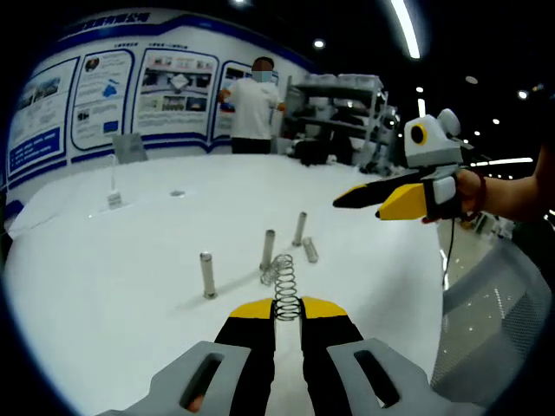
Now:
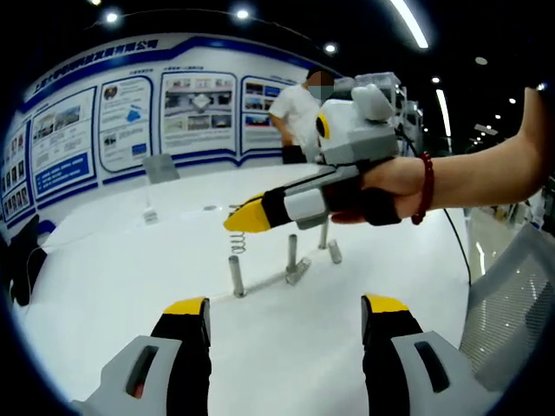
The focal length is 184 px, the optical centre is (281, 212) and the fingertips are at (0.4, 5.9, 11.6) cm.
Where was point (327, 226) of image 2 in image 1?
[304, 223]
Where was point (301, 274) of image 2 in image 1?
[275, 273]
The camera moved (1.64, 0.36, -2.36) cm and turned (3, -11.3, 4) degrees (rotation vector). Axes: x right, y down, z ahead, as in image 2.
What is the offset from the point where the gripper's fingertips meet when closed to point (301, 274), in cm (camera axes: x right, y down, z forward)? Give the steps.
In image 1: (275, 273)
Lens distortion: too large to triangulate
Estimated depth ≈ 24.9 cm
Right of the camera ≈ 2.8 cm
Down from the camera ≈ 8.9 cm
From the fingertips = (right, down, depth) − fingertips = (2.8, 8.9, 24.9) − (0.4, 5.9, 11.6) = (2.4, 3.0, 13.3) cm
Is that point where the fingertips would close? no
